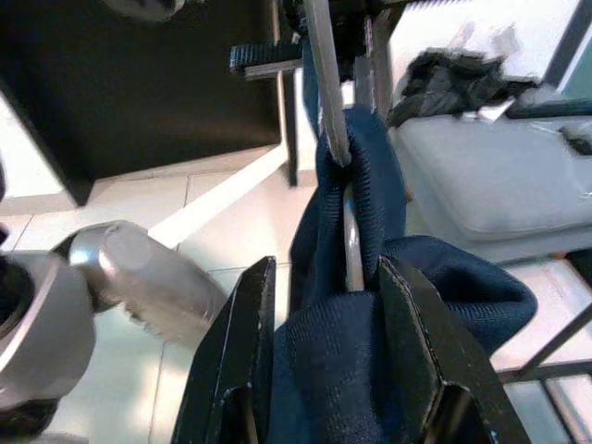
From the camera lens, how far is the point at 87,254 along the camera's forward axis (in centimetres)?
35.9

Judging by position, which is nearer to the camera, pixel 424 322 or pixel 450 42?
pixel 424 322

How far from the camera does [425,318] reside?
0.255 feet

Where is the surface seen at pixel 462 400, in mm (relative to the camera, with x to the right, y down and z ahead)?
(29, 32, 64)

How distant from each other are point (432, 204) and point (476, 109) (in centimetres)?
30.6

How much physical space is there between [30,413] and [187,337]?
0.203m

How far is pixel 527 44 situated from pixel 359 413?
1250 millimetres

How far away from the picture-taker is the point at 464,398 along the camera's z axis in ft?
0.210

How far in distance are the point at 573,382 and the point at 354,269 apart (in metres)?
1.032

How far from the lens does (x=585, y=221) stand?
825 millimetres

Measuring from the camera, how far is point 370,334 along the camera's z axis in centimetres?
9.6

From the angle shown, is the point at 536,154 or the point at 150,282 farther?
the point at 536,154

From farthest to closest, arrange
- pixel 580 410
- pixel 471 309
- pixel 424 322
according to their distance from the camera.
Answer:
pixel 580 410 → pixel 471 309 → pixel 424 322

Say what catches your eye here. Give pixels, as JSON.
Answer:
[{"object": "hanger wire", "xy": [351, 240]}]

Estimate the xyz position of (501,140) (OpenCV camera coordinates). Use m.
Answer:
(0.509, -0.188, 0.914)

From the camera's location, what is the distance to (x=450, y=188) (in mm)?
847

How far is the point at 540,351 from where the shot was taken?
28.15 inches

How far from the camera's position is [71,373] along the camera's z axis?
30.7 cm
